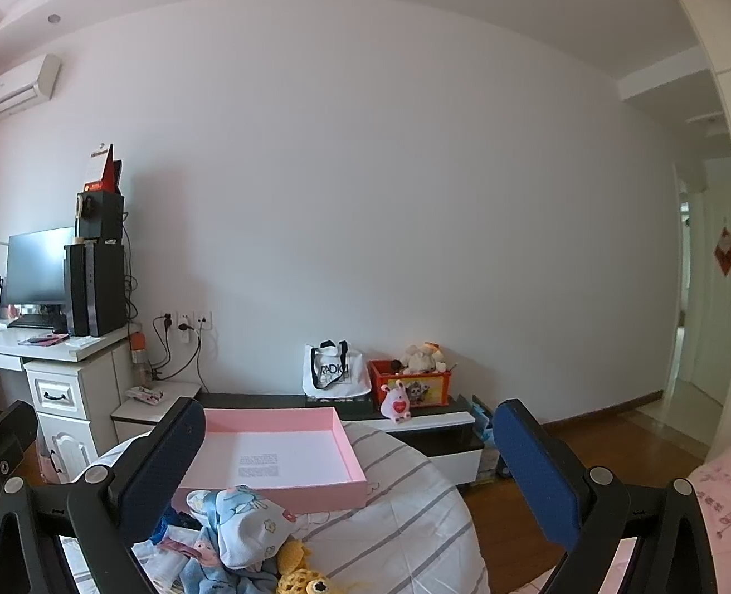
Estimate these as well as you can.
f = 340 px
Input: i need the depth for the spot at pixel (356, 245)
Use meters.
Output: 1.52
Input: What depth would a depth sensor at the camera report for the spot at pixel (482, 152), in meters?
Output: 1.59
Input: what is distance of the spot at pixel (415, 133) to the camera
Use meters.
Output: 1.52
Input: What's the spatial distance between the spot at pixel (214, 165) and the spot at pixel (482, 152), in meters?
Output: 1.31
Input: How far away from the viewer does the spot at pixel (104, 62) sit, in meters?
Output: 1.15
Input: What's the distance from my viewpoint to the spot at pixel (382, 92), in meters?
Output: 1.47
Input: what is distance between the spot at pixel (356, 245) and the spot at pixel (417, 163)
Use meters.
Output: 0.49
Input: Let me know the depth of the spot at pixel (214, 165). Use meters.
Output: 1.36
